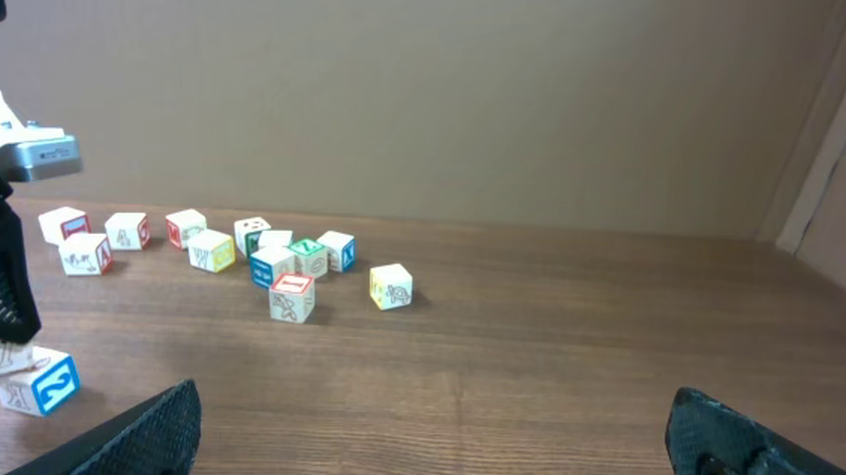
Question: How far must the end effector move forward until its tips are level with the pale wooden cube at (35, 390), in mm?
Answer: About 155 millimetres

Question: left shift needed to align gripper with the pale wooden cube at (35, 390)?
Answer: Yes

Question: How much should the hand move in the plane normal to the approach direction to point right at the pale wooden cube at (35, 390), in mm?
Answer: 246 millimetres left, 140 millimetres down

